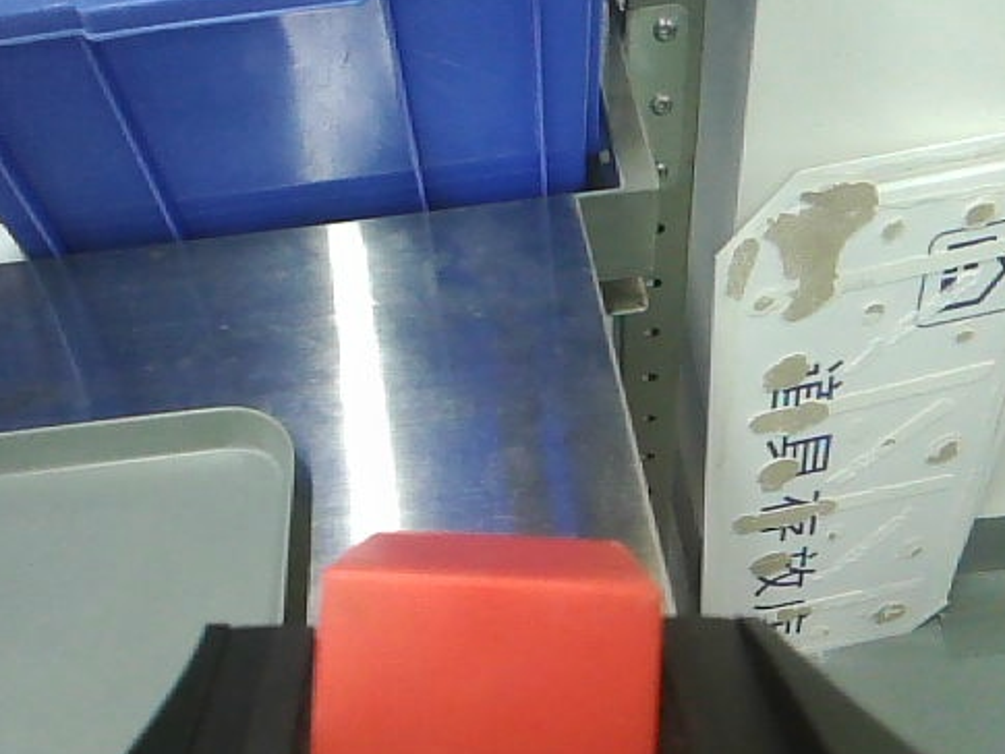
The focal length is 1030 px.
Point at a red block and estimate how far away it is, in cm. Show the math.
Pixel: (487, 665)
Endpoints: (314, 723), (656, 739)
Span in the image = √((656 - 314)² + (739 - 723)²) = 342 px
Actual span ≈ 3.2 cm
Depth = focal length × actual span / span in the image = 1030 × 3.2 / 342 = 9.6 cm
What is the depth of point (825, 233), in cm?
80.1
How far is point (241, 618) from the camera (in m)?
0.37
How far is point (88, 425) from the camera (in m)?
0.42
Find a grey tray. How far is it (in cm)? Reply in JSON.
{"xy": [21, 583], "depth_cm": 39.0}
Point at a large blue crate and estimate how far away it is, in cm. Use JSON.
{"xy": [216, 94], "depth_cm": 48.4}
